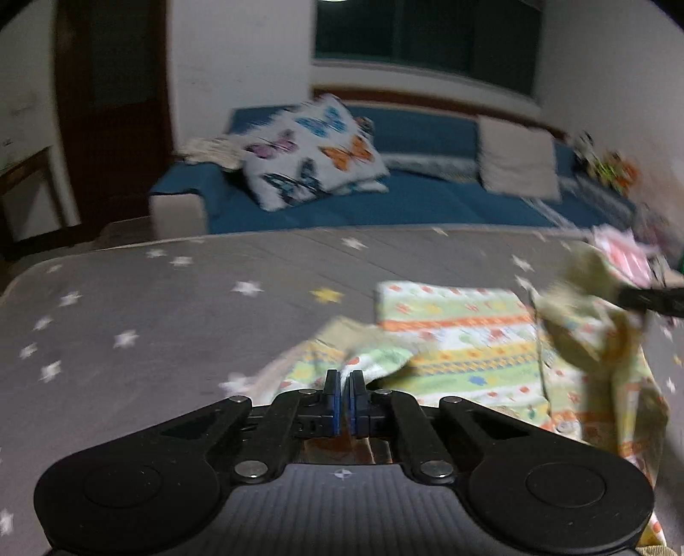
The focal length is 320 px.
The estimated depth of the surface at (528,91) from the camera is two hundred eight centimetres.
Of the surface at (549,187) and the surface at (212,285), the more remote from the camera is the surface at (549,187).
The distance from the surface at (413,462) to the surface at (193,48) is one hundred ninety-two centimetres.
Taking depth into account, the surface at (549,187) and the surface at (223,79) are two hundred centimetres apart.
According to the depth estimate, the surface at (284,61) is one hundred thirty-two centimetres from the camera.
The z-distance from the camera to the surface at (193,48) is one hundred fourteen centimetres.
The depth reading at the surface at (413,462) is six centimetres.
